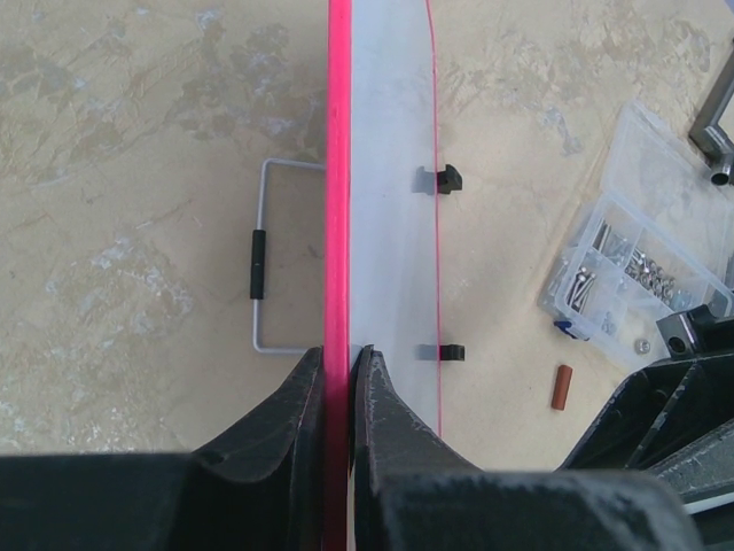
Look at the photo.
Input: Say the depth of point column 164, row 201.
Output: 14.5 inches
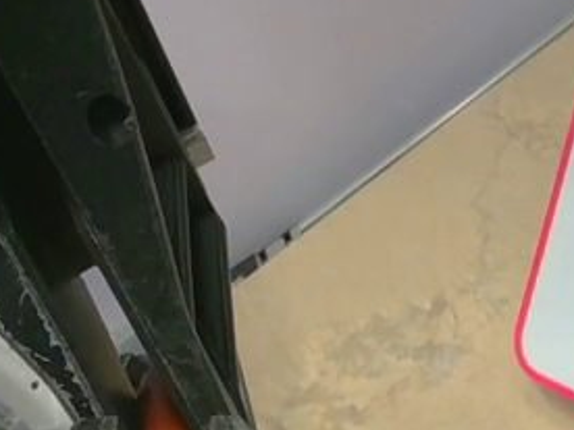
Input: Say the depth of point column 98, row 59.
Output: 6.2 inches
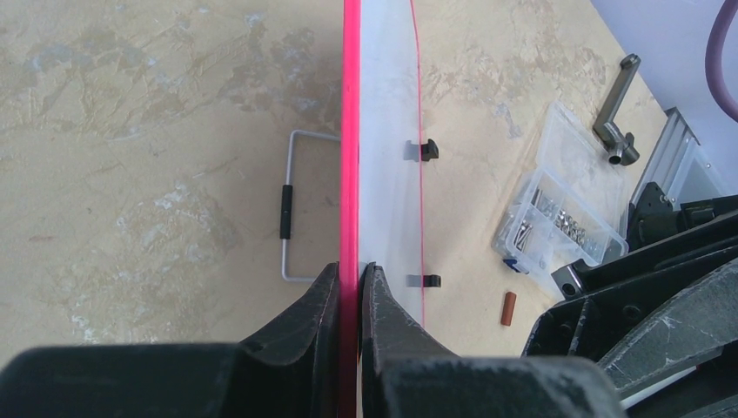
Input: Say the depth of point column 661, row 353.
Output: 4.5 inches
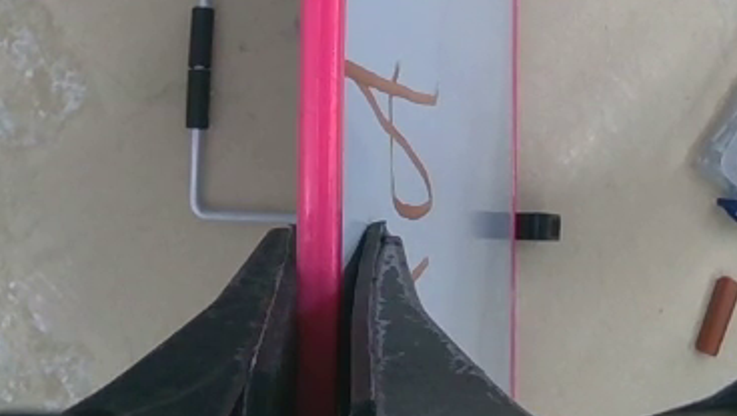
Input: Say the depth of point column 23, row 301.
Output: 14.5 inches
